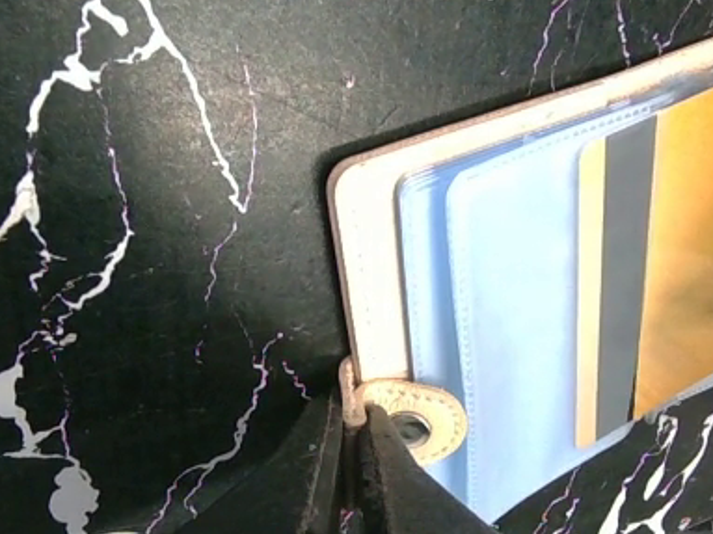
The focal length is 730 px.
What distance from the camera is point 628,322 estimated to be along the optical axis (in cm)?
17.0

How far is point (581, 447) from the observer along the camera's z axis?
0.186m

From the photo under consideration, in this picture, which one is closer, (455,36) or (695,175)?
(455,36)

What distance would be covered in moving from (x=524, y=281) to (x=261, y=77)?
2.68 inches

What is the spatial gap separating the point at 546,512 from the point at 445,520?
0.460 feet

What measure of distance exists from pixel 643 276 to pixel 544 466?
0.175 feet

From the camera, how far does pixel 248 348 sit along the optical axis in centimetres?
13.2

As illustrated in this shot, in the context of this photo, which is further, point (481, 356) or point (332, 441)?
point (481, 356)

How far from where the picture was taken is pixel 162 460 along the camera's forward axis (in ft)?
0.439

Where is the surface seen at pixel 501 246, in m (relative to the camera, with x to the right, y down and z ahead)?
(0.028, -0.004, 0.141)

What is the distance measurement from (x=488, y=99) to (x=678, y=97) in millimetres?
45

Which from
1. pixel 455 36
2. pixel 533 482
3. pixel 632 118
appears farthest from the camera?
pixel 533 482

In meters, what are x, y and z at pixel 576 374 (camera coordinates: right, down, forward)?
(0.052, 0.025, 0.170)

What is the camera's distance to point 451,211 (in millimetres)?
132

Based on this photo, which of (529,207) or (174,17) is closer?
(174,17)

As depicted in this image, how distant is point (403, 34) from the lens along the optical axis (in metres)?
0.120

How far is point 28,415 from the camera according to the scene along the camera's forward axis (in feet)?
0.384

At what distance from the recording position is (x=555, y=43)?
13.5 cm

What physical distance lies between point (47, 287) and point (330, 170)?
0.159 ft

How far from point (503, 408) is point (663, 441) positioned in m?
0.090

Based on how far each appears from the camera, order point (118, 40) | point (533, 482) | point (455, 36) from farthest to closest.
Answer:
point (533, 482), point (455, 36), point (118, 40)

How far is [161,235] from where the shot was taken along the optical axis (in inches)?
4.51

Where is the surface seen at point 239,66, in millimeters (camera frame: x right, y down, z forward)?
(-17, -29, 109)
